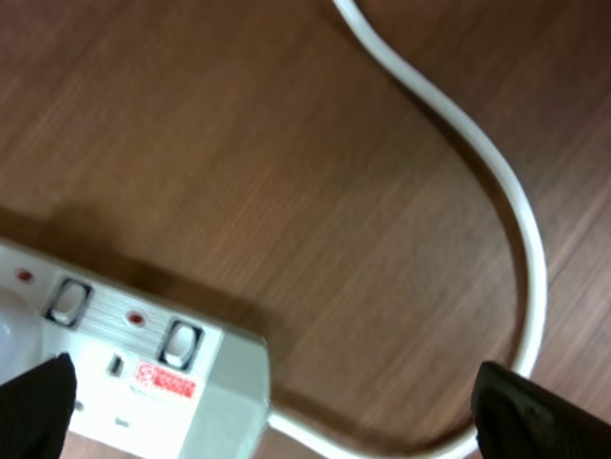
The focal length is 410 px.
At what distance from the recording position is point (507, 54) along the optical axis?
21.8 centimetres

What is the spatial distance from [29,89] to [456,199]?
0.726 feet

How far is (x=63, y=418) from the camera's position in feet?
0.28

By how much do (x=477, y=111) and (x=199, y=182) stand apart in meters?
0.15

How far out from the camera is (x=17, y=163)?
19.3 centimetres

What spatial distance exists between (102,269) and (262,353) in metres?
0.09

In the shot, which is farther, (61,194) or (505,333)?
(505,333)

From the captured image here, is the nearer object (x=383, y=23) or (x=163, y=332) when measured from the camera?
(x=163, y=332)

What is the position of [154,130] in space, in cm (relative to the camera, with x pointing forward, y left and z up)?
(20.0, 7.5, 4.9)

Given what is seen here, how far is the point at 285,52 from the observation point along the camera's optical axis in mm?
206

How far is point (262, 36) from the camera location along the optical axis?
20.5 centimetres

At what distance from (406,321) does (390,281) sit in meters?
0.02

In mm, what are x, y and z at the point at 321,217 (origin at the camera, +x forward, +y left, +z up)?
(210, -8, 6)

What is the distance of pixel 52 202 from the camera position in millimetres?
195

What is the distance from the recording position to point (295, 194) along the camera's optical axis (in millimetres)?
208

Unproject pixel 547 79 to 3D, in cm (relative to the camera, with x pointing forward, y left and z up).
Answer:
(22.1, -12.5, 7.7)

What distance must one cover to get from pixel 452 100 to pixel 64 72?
196 mm

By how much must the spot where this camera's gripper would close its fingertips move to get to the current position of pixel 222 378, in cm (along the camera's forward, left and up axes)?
(8.6, 3.0, -3.1)

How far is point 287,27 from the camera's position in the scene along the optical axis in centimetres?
20.6

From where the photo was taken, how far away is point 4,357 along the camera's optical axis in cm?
14.3

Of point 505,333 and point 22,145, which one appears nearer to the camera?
point 22,145

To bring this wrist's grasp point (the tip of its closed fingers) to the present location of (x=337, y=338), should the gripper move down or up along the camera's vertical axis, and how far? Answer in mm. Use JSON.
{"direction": "down", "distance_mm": 20}

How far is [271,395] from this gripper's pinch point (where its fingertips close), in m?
0.12

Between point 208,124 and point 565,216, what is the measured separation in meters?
0.19

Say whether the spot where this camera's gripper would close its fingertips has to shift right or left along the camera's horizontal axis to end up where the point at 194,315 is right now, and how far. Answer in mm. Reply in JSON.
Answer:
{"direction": "left", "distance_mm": 45}
